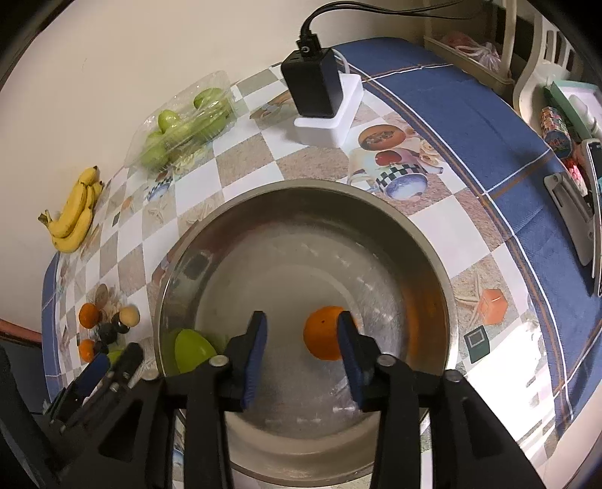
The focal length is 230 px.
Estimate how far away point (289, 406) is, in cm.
15.5
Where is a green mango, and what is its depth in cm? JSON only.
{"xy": [192, 348], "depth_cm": 16.0}
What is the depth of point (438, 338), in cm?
12.2
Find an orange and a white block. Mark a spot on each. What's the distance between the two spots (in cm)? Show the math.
Orange: pixel (324, 339), depth ≈ 13.7 cm
White block: pixel (324, 131), depth ≈ 19.9 cm
Difference in the image plane ≈ 17.4 cm
Depth difference = 19.9 - 13.7 = 6.2 cm
Straight-line distance = sqrt(difference in the image plane^2 + depth difference^2) = sqrt(17.4^2 + 6.2^2) = 18.5 cm
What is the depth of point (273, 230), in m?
0.198
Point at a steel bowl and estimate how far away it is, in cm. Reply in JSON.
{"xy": [433, 256], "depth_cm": 13.0}
